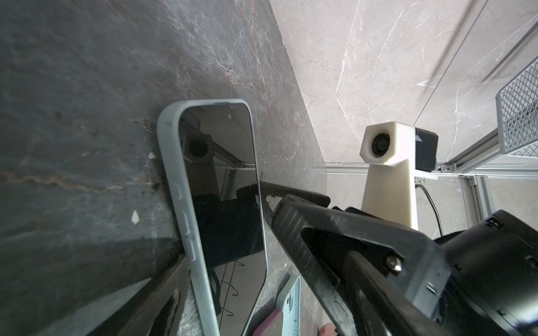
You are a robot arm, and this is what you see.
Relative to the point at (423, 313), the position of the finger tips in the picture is higher.
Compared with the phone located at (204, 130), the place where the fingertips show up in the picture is lower.
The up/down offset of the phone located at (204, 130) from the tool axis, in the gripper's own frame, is 6 cm up.
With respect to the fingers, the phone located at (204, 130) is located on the left.
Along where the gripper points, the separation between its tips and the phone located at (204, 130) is 3 cm.
